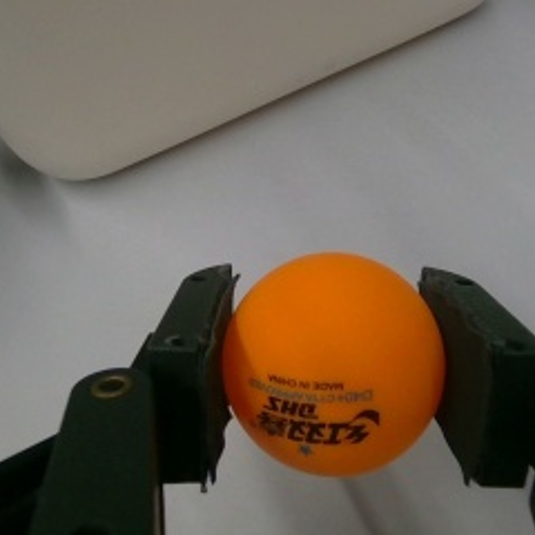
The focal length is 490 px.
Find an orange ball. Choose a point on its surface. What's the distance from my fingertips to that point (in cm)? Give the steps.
Where the fingertips would meet: pixel (316, 295), depth ≈ 11.2 cm
Orange ball: pixel (333, 346), depth ≈ 7.0 cm
Forward = object depth - fingertip depth = 7.0 - 11.2 = -4.2 cm
Right of the fingertips ≈ -0.1 cm
Down from the fingertips ≈ 0.5 cm
Distance = √(forward² + right² + down²) = √((-4.2)² + (-0.1)² + 0.5²) = 4.2 cm
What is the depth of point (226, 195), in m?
0.199
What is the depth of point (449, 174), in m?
0.190
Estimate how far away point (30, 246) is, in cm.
19.8
